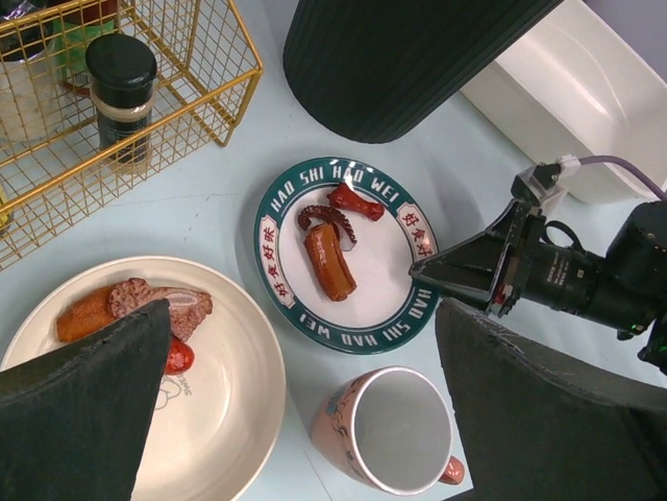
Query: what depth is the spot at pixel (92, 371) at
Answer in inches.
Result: 3.6 in.
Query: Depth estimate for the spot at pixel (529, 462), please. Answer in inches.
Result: 3.5 in.
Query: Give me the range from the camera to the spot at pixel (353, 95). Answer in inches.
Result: 17.7 in.
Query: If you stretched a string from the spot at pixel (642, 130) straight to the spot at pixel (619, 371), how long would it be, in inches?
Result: 15.4 in.
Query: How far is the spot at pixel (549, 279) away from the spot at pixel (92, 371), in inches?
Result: 15.7 in.
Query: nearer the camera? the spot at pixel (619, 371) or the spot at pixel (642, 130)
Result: The spot at pixel (619, 371).
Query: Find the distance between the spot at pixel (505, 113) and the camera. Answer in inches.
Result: 23.4 in.
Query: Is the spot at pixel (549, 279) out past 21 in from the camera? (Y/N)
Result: N.
